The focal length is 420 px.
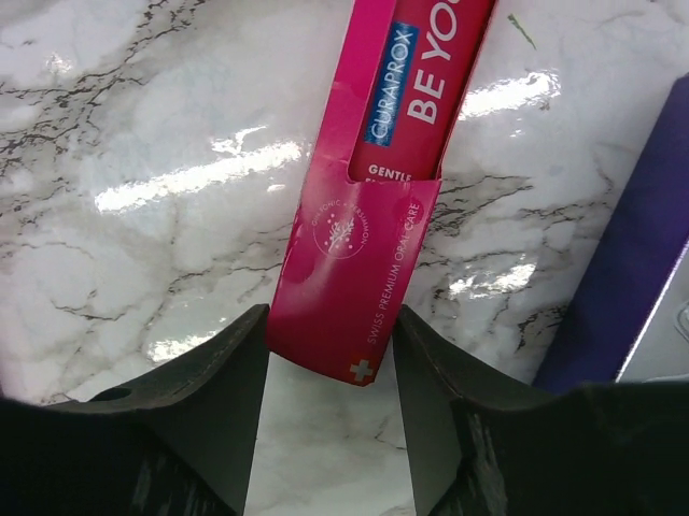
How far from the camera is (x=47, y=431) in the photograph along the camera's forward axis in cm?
4.4

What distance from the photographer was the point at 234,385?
102 millimetres

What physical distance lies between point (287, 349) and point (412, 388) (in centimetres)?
4.1

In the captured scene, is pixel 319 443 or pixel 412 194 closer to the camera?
pixel 412 194

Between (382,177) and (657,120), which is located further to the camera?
(657,120)

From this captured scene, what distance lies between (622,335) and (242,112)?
13.8 centimetres

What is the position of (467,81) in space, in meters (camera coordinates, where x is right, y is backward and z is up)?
(0.034, -0.118, 0.050)

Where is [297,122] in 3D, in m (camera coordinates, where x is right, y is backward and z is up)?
(-0.017, -0.146, 0.048)

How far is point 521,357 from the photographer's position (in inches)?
6.05

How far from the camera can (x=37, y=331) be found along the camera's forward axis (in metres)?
0.17

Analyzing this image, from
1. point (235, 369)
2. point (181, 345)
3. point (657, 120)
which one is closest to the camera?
point (235, 369)

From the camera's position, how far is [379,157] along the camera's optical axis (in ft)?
0.37

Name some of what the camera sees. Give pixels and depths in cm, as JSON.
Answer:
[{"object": "magenta-pink toothpaste carton", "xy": [371, 204], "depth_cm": 11.2}]

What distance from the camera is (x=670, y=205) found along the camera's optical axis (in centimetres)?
11.6

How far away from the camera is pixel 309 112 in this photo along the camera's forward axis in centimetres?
14.5

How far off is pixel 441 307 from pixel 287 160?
0.08 m

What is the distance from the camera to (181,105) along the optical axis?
14.8cm

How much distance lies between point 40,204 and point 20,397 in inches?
3.30
